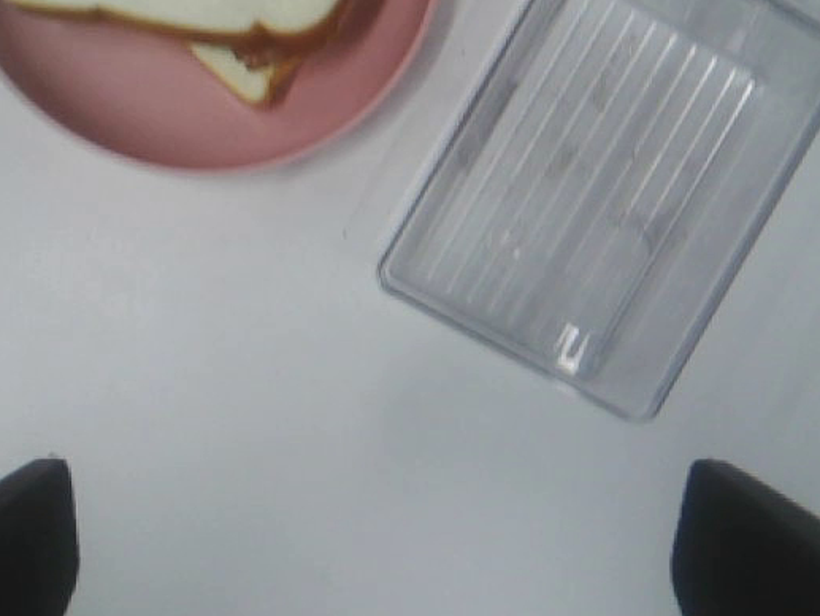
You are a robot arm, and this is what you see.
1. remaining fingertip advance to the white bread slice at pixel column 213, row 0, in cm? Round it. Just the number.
24
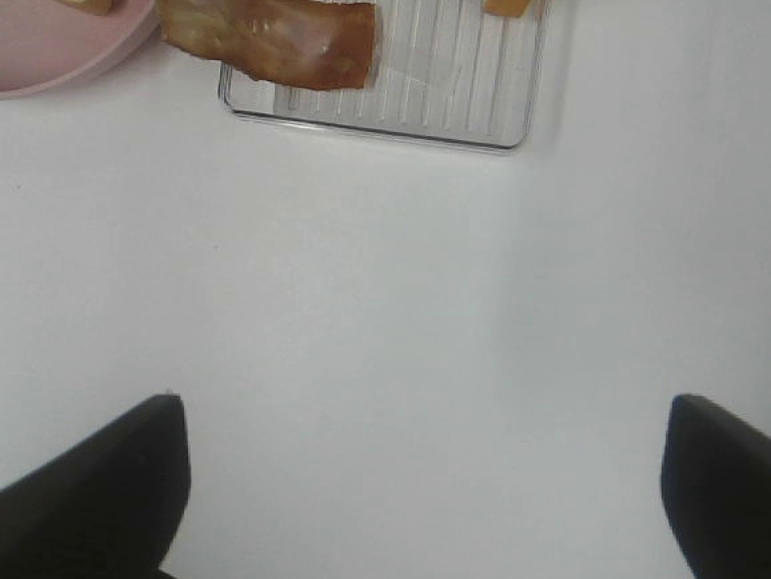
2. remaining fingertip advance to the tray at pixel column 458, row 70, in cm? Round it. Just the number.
24
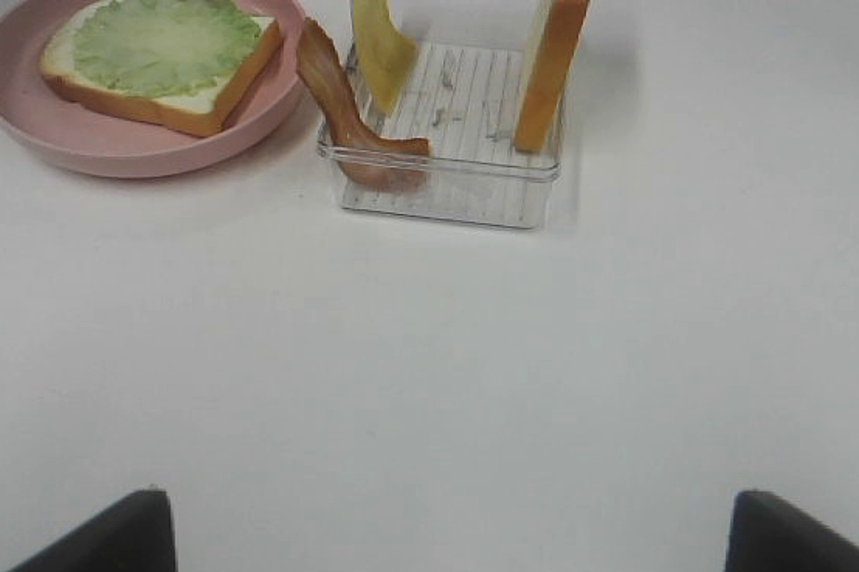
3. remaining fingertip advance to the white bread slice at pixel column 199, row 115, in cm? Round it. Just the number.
38
